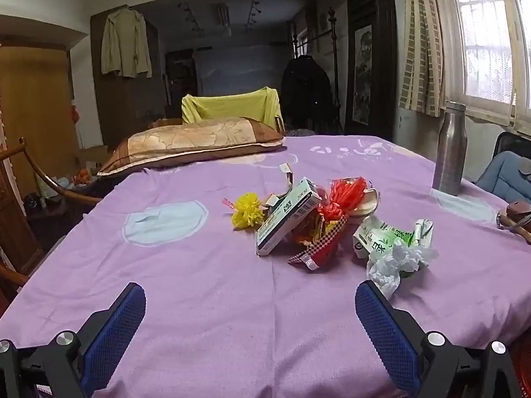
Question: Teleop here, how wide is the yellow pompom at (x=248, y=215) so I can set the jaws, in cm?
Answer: Looks like 4.3 centimeters.

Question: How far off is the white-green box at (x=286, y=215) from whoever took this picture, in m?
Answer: It's roughly 0.307 meters from the lens.

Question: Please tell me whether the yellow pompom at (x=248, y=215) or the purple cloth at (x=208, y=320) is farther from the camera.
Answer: The farther one is the yellow pompom.

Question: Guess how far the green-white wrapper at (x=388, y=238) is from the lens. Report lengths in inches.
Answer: Approximately 10.8 inches.

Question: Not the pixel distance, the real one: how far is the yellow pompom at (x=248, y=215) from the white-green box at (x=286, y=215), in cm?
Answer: Straight line: 8.5 centimeters.

